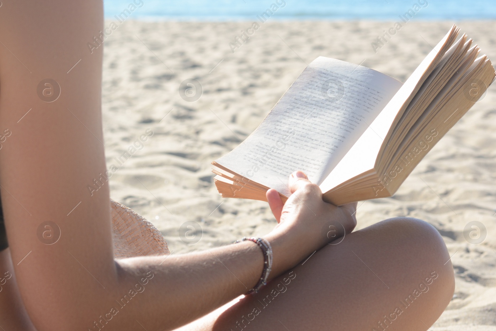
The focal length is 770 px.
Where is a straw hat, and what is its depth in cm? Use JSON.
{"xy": [134, 234], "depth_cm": 65.6}
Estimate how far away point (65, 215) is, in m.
0.419
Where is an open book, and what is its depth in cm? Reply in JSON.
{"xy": [356, 125], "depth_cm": 60.6}
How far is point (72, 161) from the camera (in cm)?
41.7
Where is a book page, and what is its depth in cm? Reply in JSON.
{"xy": [313, 123], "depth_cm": 62.2}
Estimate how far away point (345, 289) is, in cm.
51.6
